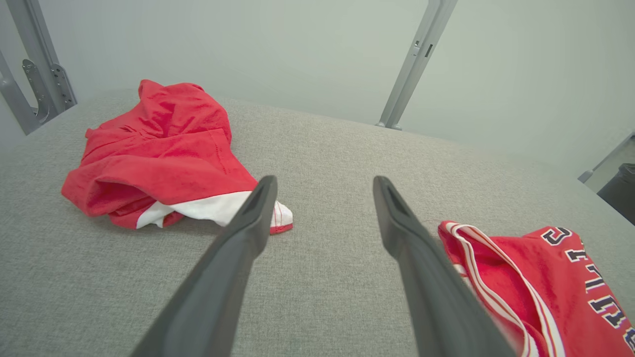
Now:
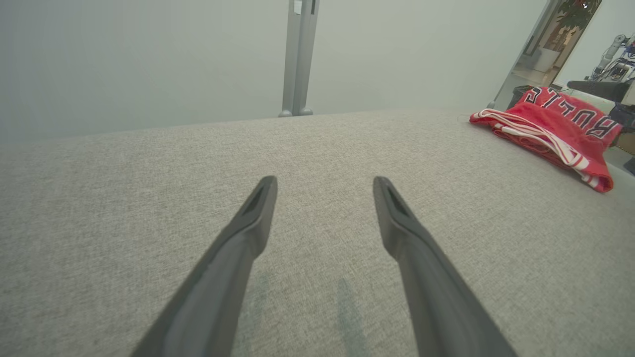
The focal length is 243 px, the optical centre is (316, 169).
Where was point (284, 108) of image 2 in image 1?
[380, 120]
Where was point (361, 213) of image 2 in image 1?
[412, 186]
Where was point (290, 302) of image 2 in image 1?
[368, 200]
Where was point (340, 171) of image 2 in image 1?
[408, 165]
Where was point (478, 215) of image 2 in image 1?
[484, 214]
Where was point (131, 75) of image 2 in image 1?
[290, 74]
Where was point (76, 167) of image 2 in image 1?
[282, 122]
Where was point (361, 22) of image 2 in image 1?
[466, 68]
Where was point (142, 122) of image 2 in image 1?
[284, 104]
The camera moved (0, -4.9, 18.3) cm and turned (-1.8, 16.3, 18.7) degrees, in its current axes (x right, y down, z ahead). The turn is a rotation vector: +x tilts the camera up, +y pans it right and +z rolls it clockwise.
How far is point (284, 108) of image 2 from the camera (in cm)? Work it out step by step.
In image 1: (380, 120)
Lens distortion: small
Corrected for the turn = (380, 120) rotated by (1.8, -16.3, -18.7) degrees = (291, 107)
Disparity in x = 291 - 284 = 7 px, too small to triangulate
Depth by eye: about 64.5 cm
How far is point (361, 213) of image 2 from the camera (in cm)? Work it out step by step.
In image 1: (412, 186)
Lens distortion: small
Corrected for the turn = (412, 186) rotated by (1.8, -16.3, -18.7) degrees = (339, 159)
Disparity in y = 159 - 213 = -54 px
Pixels from centre = 159 - 169 = -10 px
Depth = (focal length * move down - pixels from centre * move ahead) / disparity = (243 * (-4.9) - (-10) * 18.3) / (-54) = (-1190.7 - (-183)) / (-54) = -1007.7 / (-54) = 18.7 cm
